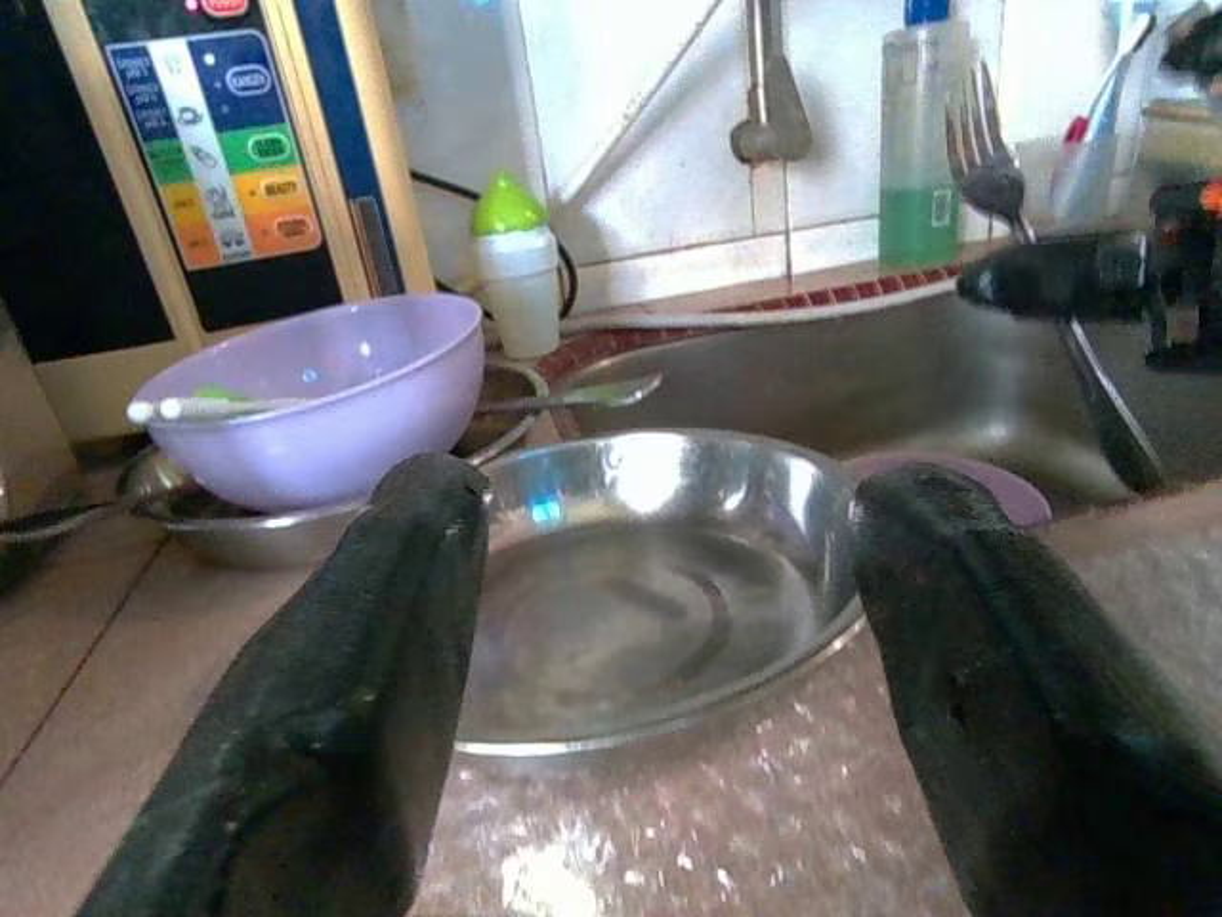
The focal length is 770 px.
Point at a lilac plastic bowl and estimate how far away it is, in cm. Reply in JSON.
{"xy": [291, 449], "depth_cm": 27.3}
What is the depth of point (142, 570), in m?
0.312
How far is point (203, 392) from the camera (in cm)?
32.8
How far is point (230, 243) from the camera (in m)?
0.378
